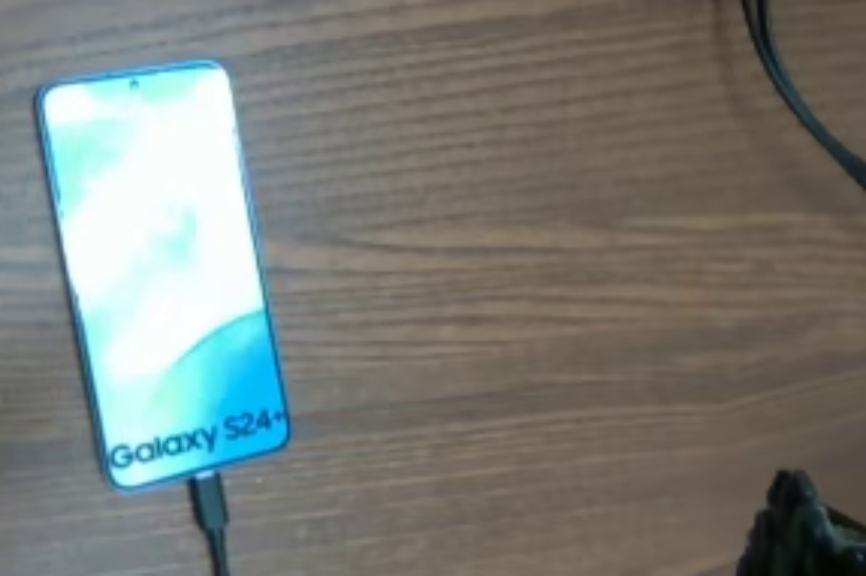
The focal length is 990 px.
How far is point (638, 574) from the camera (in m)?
0.45
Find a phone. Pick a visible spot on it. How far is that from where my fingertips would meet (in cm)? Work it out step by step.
Where the fingertips would meet: at (285, 542), depth ≈ 9.5 cm
Phone: at (143, 128), depth ≈ 38.0 cm
Ahead = object depth - fingertip depth = 38.0 - 9.5 = 28.5 cm
Right of the fingertips ≈ -5.8 cm
Down from the fingertips ≈ -6.0 cm
Straight-line distance = √(ahead² + right² + down²) = √(28.5² + (-5.8)² + (-6.0)²) = 29.7 cm
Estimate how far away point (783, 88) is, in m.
0.50
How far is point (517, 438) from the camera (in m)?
0.44
